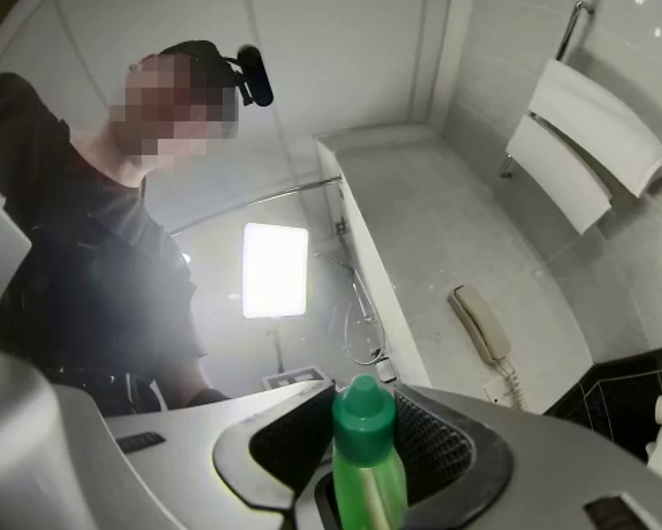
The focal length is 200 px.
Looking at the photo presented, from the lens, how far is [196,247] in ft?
4.403

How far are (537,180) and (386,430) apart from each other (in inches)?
28.78

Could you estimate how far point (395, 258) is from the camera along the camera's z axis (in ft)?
1.933

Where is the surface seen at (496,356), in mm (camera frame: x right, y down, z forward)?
(386, 217, 356)

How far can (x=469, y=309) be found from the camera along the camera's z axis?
423 mm

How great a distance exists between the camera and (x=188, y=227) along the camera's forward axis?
906 mm

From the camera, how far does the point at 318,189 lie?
118.0 cm

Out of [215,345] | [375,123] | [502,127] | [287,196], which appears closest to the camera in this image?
[502,127]

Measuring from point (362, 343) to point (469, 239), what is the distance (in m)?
0.705

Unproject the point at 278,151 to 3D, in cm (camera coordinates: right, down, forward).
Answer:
(-26.3, -54.1, 92.6)

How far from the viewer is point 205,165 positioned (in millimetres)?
884

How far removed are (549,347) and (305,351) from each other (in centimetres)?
105.0

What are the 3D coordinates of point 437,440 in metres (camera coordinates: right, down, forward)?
(0.037, 0.065, 0.053)

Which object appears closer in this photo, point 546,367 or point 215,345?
point 546,367

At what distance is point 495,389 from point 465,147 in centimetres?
96.9

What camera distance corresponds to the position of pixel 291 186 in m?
1.122

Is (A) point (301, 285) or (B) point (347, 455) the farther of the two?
(A) point (301, 285)

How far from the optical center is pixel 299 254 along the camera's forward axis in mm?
952

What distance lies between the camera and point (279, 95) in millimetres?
695

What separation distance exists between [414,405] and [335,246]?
4.173 ft

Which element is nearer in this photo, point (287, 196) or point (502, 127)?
point (502, 127)

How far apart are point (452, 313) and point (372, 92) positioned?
0.938 metres

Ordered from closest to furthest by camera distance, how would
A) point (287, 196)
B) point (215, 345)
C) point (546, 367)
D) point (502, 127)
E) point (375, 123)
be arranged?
1. point (546, 367)
2. point (502, 127)
3. point (375, 123)
4. point (287, 196)
5. point (215, 345)
